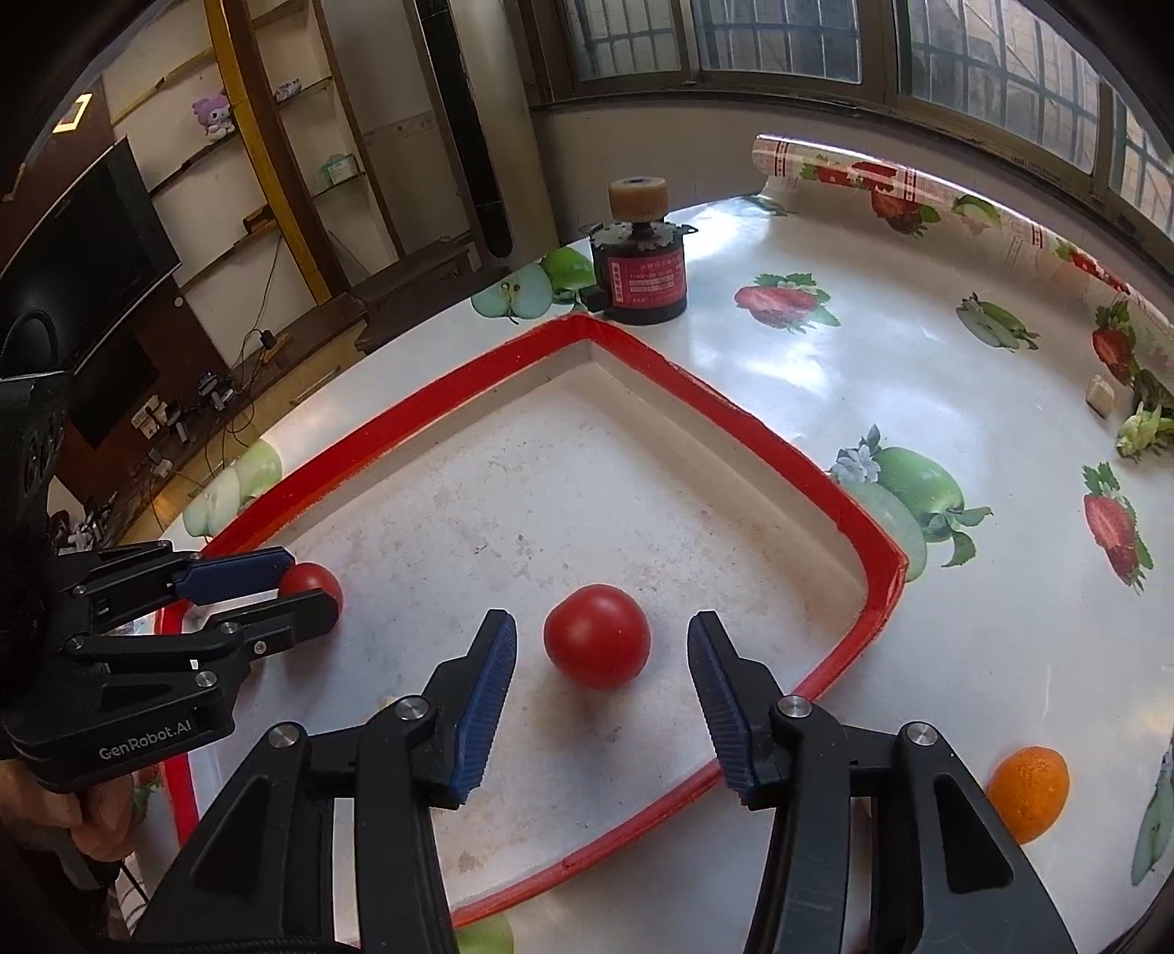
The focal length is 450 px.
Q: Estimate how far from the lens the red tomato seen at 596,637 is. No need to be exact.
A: 5in
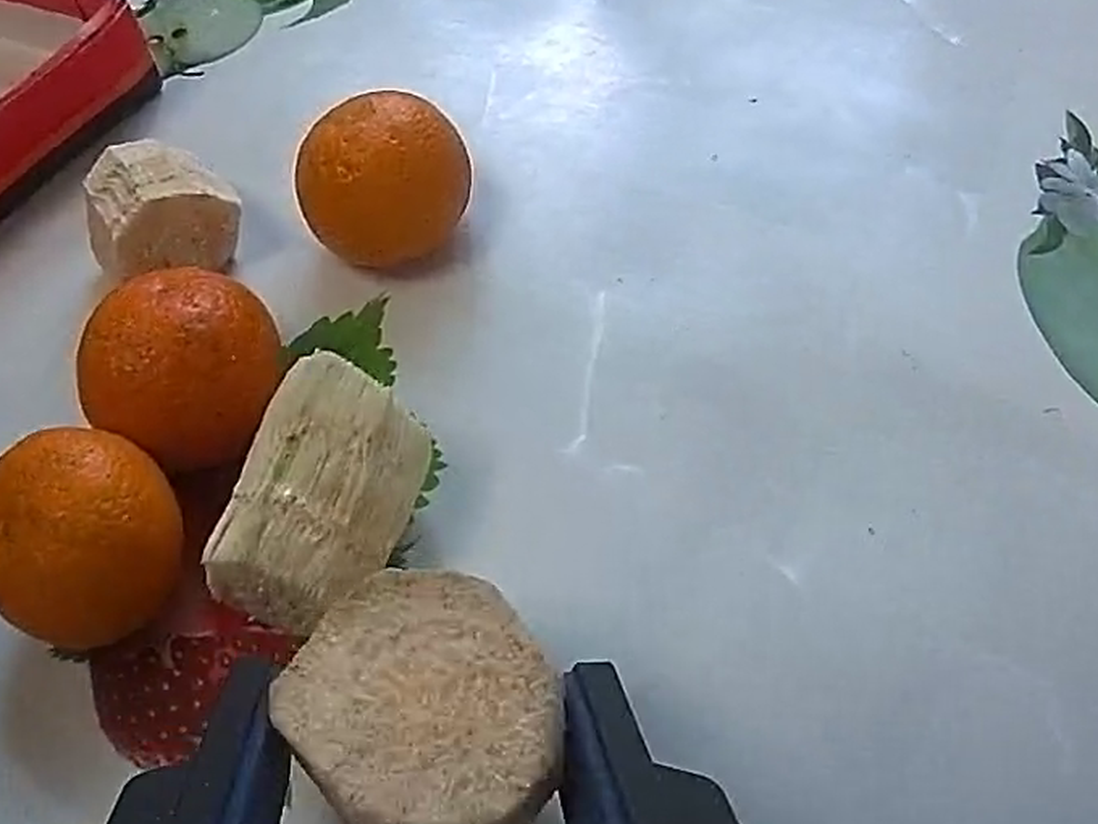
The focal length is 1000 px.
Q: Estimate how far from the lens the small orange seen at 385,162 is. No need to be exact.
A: 7in
